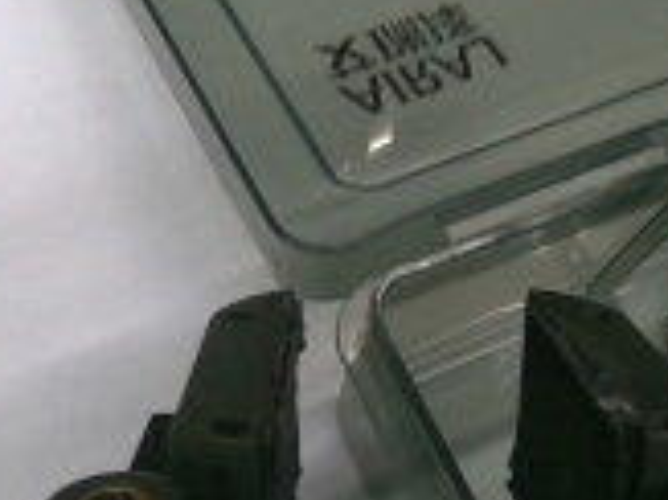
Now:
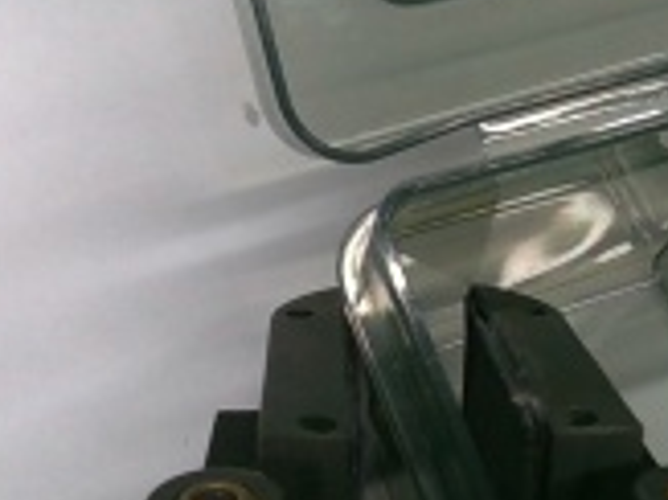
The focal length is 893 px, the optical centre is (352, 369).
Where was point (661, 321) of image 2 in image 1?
hidden
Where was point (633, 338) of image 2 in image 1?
hidden
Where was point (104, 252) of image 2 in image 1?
[111, 320]
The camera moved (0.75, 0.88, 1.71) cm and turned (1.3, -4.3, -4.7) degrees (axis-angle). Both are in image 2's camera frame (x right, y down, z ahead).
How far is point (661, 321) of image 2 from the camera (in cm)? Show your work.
Same point in image 1: hidden, so can't triangulate
Depth ≈ 12.1 cm
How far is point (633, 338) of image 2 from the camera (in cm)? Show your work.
Same point in image 1: hidden, so can't triangulate
Depth ≈ 12.0 cm
